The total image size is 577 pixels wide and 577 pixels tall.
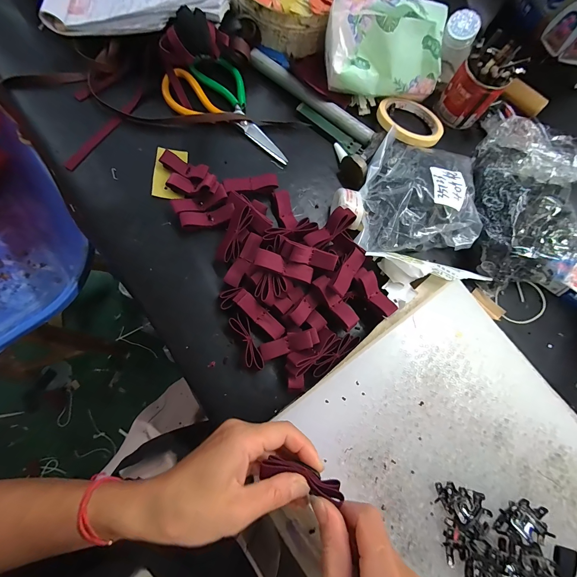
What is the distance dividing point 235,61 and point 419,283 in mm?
375

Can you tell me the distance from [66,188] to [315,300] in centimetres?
32.4

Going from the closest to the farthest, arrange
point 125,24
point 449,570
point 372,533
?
point 372,533 < point 449,570 < point 125,24

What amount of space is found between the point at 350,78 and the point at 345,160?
105 millimetres

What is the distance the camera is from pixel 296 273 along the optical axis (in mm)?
307

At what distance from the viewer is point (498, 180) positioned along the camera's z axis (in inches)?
13.63

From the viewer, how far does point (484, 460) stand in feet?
0.90

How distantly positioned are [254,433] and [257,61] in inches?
17.62

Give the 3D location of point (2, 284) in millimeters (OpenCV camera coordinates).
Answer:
(-545, -8, 552)

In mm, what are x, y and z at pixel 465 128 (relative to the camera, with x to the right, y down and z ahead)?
(258, -233, 424)

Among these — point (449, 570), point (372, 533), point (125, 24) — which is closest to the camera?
point (372, 533)

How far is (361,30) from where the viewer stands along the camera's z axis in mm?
346

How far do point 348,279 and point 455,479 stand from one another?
0.691 ft

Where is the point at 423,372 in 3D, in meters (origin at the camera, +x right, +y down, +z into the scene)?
(0.133, 0.083, 0.288)

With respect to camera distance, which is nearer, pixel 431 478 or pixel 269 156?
pixel 431 478

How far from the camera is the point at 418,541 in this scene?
252 millimetres

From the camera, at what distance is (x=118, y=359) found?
94.6cm

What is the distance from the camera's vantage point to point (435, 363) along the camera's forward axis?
0.29 metres

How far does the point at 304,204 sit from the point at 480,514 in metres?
0.36

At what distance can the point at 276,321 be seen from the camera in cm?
31.7

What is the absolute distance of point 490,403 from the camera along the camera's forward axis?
28.8cm

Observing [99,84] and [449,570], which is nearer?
[449,570]

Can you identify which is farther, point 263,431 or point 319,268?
point 319,268
